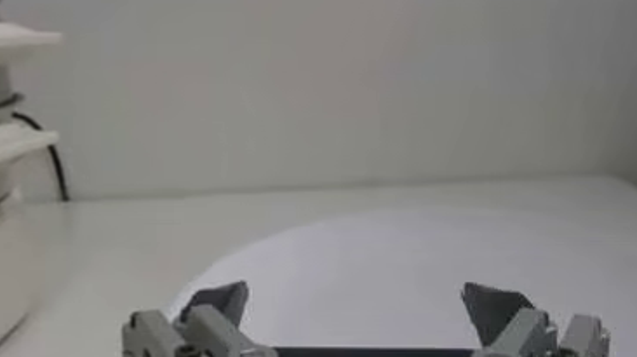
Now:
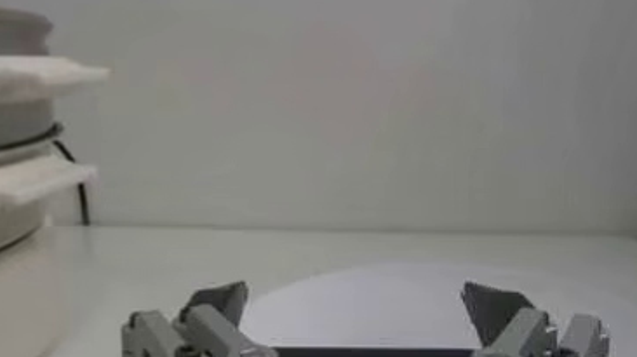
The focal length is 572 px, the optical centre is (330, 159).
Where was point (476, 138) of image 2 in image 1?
[450, 90]
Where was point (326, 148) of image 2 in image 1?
[300, 109]
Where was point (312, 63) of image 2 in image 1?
[281, 23]
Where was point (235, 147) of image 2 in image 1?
[209, 113]
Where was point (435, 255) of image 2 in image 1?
[415, 208]
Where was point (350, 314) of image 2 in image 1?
[327, 267]
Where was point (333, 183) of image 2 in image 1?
[310, 144]
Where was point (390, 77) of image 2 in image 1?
[361, 33]
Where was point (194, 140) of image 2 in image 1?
[167, 108]
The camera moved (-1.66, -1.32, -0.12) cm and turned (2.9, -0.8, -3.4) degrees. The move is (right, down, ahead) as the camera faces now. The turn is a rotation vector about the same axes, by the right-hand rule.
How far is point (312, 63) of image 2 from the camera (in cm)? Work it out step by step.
In image 1: (281, 23)
Lens distortion: small
With the camera's turn undone = (281, 23) rotated by (-2.9, 0.8, 3.4) degrees = (297, 51)
Parallax in x = 297 - 312 = -15 px
Pixels from centre = 297 - 330 = -33 px
Depth = (focal length * move right - pixels from centre * move ahead) / parallax = (572 * (-1.66) - (-33) * (-0.12)) / (-15) = (-949.52 - 3.96) / (-15) = -953.48 / (-15) = 63.6 cm
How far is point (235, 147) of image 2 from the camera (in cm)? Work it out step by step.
In image 1: (209, 113)
Lens distortion: small
With the camera's turn undone = (209, 113) rotated by (-2.9, 0.8, 3.4) degrees = (220, 135)
Parallax in x = 220 - 235 = -15 px
Pixels from centre = 220 - 330 = -110 px
Depth = (focal length * move right - pixels from centre * move ahead) / parallax = (572 * (-1.66) - (-110) * (-0.12)) / (-15) = (-949.52 - 13.2) / (-15) = -962.72 / (-15) = 64.2 cm
